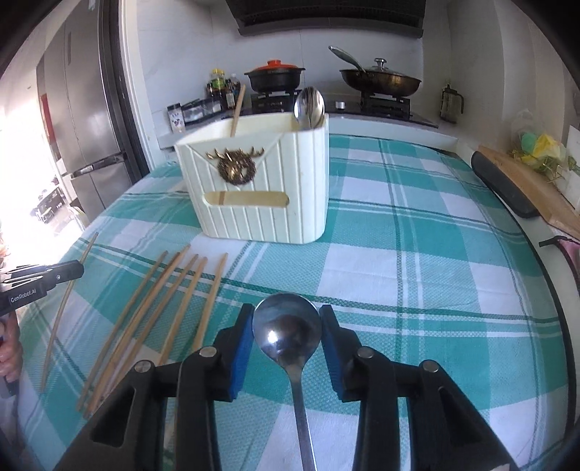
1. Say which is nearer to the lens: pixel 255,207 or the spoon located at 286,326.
spoon located at 286,326
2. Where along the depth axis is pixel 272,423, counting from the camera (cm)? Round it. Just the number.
12
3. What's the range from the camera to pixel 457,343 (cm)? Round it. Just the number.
14
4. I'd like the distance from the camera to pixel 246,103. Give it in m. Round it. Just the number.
1.03
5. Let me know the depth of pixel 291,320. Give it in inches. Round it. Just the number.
4
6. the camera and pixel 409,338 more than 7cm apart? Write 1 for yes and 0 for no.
1
